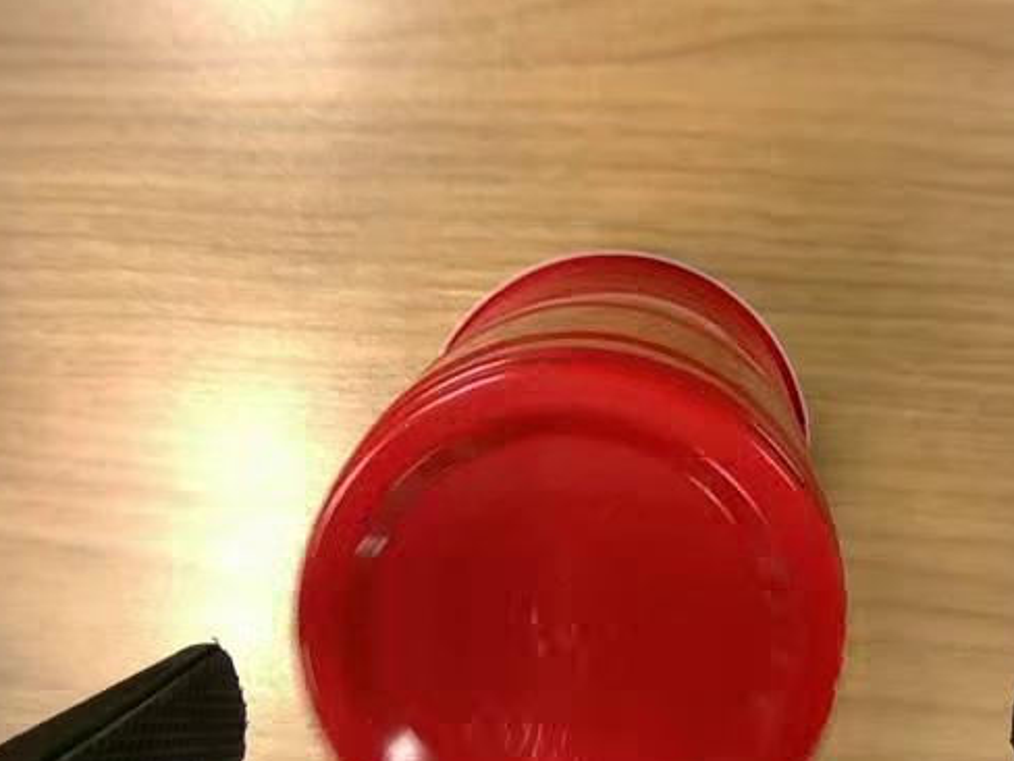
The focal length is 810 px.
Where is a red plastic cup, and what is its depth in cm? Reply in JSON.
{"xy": [570, 618], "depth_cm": 9.3}
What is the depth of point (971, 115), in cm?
19.0
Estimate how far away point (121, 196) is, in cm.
19.7
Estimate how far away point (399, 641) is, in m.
0.09
